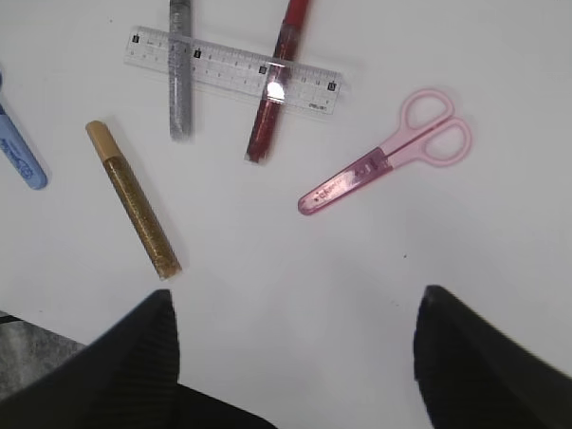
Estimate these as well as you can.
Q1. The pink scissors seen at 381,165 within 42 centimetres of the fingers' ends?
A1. yes

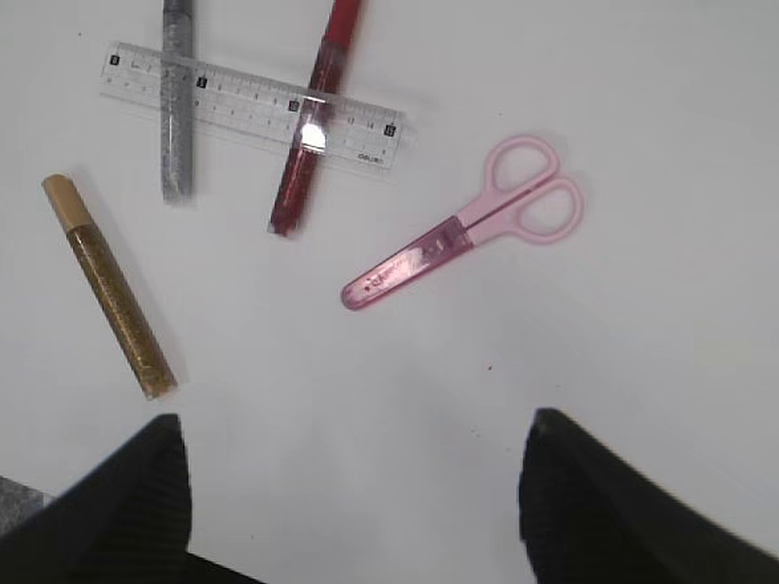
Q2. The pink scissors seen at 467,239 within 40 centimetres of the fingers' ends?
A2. yes

